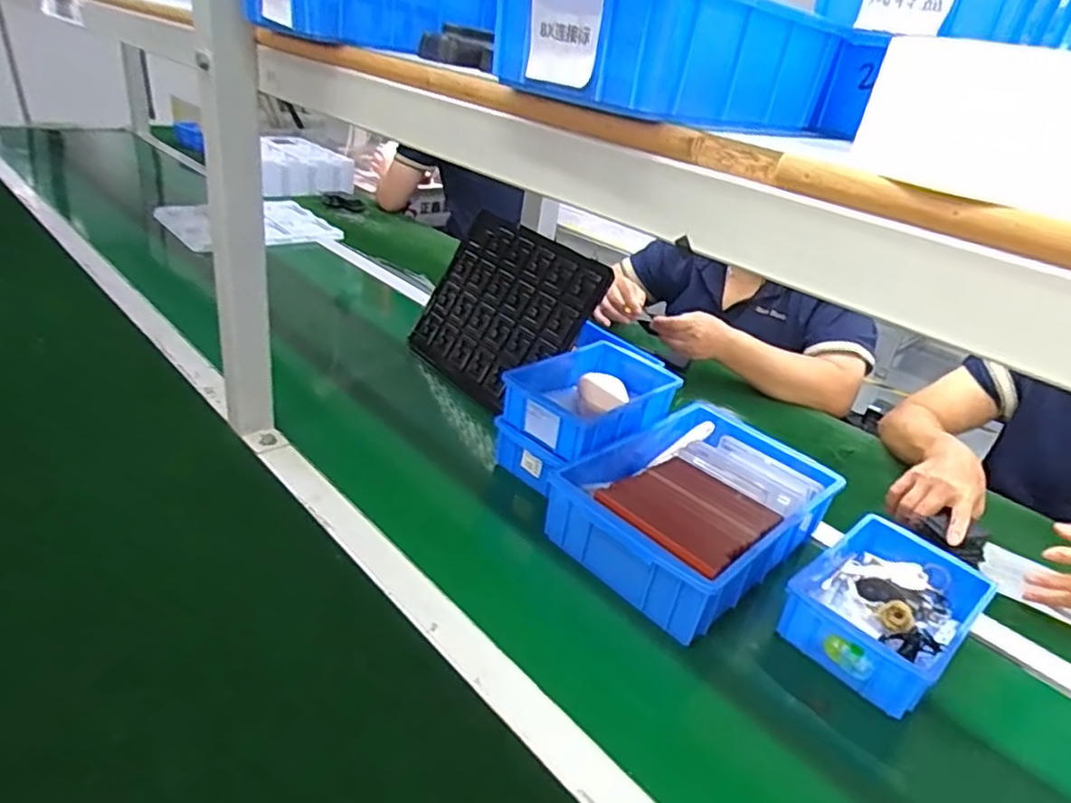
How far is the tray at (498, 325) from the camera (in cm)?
98.2
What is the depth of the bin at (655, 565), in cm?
72.3
